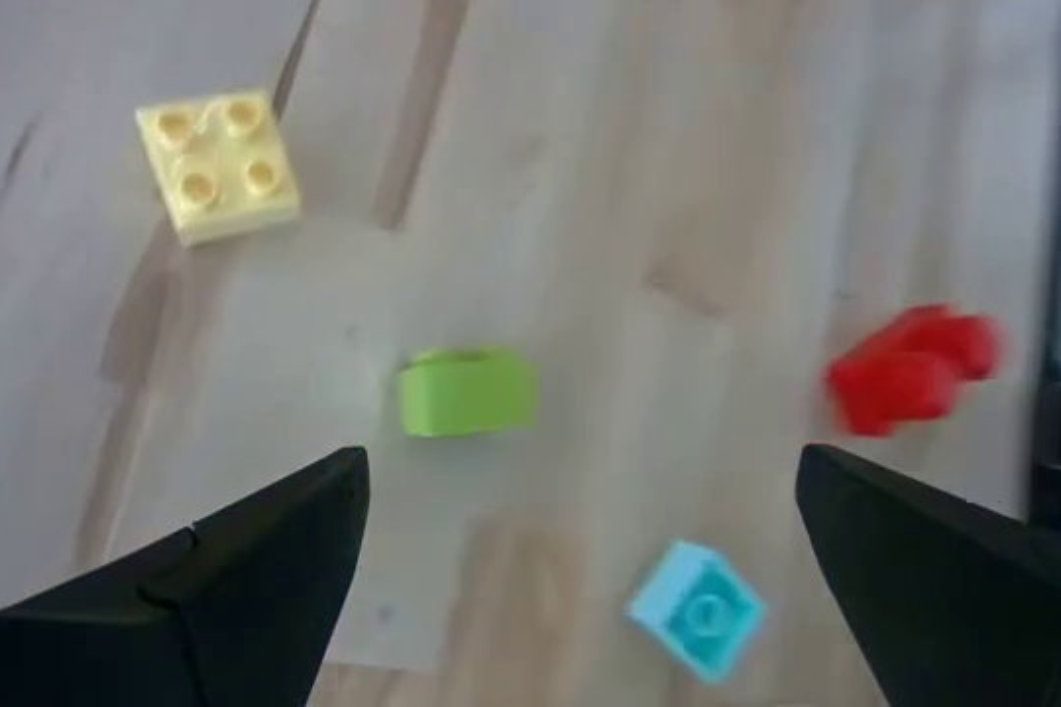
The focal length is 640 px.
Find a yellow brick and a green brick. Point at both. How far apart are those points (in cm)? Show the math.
Yellow brick: at (221, 165), depth ≈ 16.2 cm
Green brick: at (468, 389), depth ≈ 17.2 cm
Offset in the image plane ≈ 8.5 cm
Depth offset = 17.2 - 16.2 = 1.0 cm
Distance = √(offset in the image plane² + depth offset²) = √(8.5² + 1.0²) = 8.6 cm
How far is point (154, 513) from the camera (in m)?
0.169
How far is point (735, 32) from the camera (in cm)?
25.6
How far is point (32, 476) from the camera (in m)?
0.159
